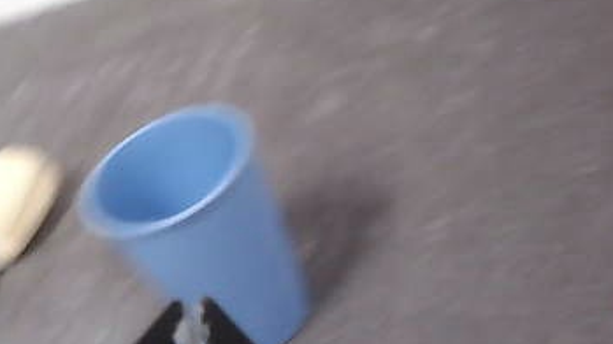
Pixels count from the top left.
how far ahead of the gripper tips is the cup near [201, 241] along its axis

18 cm

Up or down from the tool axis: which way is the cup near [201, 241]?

down

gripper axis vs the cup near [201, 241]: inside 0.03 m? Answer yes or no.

no

